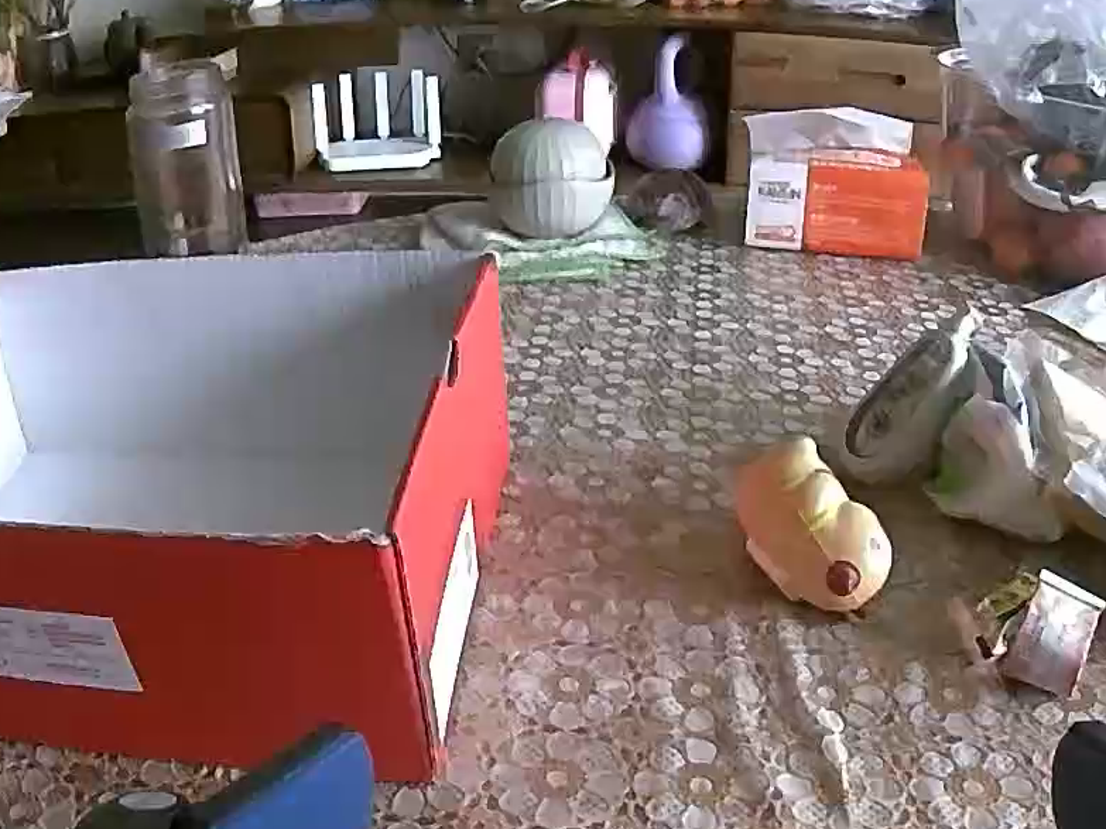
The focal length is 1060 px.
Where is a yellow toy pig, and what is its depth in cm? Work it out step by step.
Pixel: (812, 543)
Edge pixels: (747, 460), (869, 602)
Size in the image = √((869 − 747)² + (602 − 460)²) = 187 px
Real size ≈ 8.0 cm
Distance from the camera = focal length × real size / size in the image = 1060 × 8.0 / 187 = 45.3 cm
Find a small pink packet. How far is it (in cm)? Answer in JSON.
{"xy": [1050, 633], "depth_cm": 39.2}
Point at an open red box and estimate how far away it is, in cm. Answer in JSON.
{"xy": [161, 582], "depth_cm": 28.9}
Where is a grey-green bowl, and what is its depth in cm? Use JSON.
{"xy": [553, 198], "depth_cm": 72.6}
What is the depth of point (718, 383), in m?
0.60
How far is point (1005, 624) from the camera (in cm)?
40.8
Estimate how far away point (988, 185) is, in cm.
76.0
